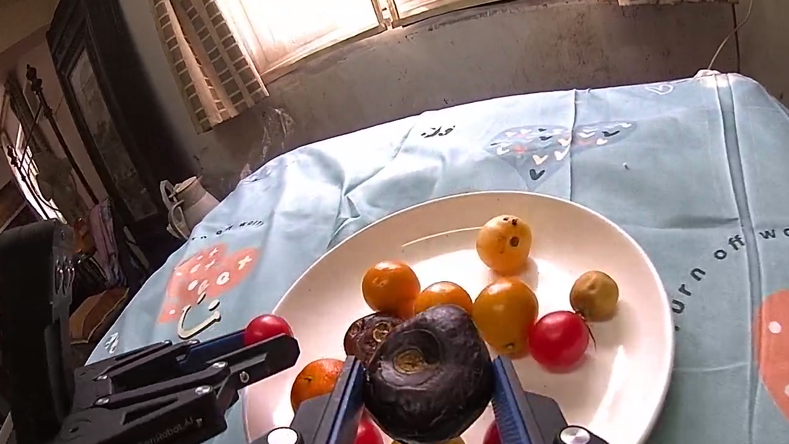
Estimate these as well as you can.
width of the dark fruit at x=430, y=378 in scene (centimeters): 4.2
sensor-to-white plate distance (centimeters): 16.3
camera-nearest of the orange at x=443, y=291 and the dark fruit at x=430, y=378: dark fruit
